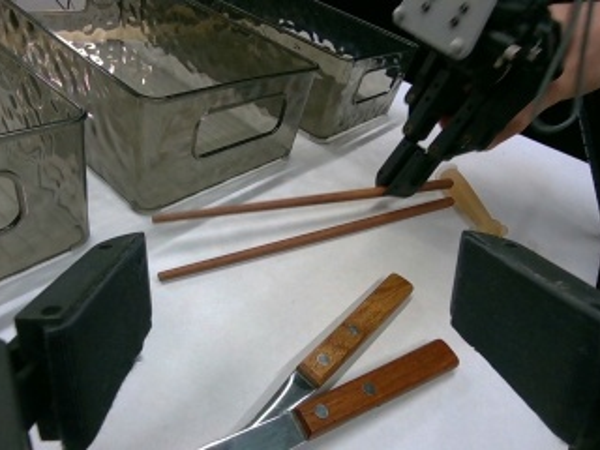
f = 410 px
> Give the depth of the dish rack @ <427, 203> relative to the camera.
not found
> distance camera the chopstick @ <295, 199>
~11.1in
